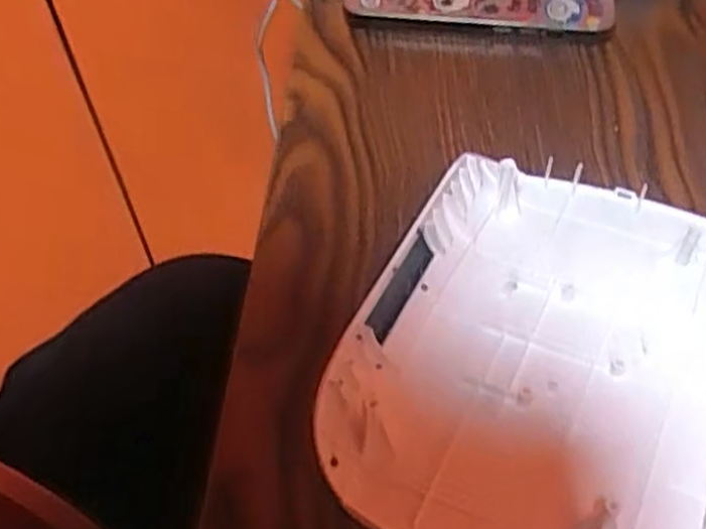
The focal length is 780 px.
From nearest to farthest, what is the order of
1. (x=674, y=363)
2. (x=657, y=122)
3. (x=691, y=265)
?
(x=674, y=363)
(x=691, y=265)
(x=657, y=122)

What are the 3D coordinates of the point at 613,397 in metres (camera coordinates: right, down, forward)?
(0.088, 0.045, 0.254)

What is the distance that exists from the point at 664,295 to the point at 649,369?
0.111 ft

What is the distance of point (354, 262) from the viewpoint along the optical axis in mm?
299

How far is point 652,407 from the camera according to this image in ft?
0.82

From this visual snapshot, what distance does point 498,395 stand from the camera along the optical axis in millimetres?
258

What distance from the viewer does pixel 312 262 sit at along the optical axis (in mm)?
304

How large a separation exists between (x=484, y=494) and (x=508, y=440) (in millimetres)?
20

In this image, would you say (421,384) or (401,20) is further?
(401,20)

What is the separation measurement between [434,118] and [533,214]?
0.08 m

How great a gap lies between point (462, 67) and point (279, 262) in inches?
6.06

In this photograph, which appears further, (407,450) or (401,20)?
(401,20)

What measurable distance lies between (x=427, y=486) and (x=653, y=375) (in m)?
0.09

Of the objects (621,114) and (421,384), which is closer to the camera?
(421,384)

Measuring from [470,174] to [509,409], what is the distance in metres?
0.10

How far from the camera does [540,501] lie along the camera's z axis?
23.4cm

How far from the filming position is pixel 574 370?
0.858ft

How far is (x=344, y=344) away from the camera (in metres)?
0.25

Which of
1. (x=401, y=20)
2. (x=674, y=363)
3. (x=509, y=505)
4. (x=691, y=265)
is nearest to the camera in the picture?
(x=509, y=505)

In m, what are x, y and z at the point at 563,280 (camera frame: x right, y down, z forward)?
(0.079, 0.006, 0.286)

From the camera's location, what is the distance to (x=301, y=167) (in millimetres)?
347

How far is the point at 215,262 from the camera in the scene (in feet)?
1.28

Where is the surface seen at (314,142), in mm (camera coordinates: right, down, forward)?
(-16, -55, 359)
